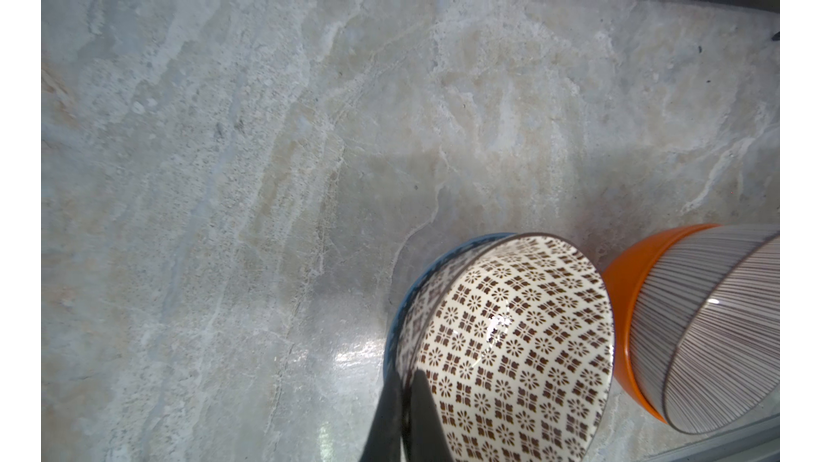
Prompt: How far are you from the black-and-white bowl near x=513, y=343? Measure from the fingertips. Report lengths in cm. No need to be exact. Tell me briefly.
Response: Around 9 cm to the black-and-white bowl near x=513, y=343.

